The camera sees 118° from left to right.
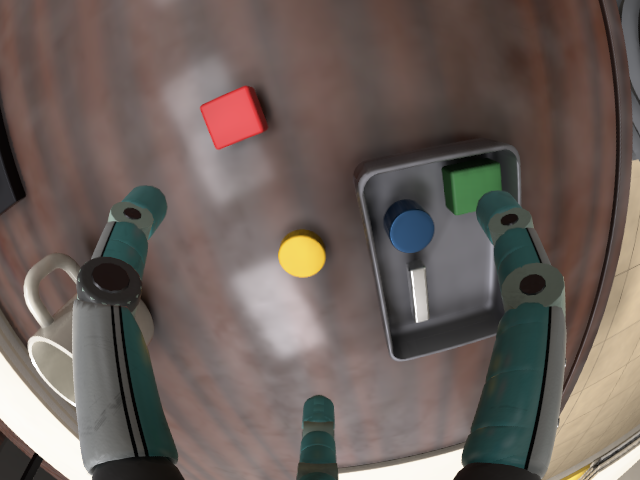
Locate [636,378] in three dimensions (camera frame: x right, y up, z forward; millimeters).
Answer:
(3030, -1326, 1639)

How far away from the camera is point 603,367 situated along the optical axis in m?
1.464

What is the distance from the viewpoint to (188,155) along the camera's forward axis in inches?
6.54

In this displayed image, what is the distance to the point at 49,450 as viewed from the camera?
0.335 metres

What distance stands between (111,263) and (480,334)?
8.38 inches

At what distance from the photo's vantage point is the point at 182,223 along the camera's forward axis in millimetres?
184

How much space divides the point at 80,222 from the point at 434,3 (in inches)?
10.77

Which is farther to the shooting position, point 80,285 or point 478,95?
point 478,95

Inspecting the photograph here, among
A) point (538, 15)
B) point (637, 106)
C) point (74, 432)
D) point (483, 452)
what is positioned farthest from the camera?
point (74, 432)

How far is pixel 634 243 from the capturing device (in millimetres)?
1046

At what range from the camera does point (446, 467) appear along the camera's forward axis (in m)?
0.318

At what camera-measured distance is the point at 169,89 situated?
0.149 m

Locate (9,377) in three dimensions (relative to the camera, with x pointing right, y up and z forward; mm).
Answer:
(-405, -180, 230)

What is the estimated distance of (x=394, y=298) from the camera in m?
0.203

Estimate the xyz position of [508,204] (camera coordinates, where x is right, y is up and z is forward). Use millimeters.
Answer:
(68, 13, 98)

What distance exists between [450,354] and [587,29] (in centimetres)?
27.5

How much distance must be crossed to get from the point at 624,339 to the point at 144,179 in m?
2.656

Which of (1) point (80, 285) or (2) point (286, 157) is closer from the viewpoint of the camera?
(1) point (80, 285)

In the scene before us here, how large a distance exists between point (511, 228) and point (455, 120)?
0.095 metres

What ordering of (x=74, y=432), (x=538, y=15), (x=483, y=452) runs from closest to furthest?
(x=483, y=452) < (x=538, y=15) < (x=74, y=432)

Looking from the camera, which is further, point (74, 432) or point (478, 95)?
point (74, 432)

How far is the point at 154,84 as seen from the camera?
147mm

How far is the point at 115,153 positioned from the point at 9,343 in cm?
31.3
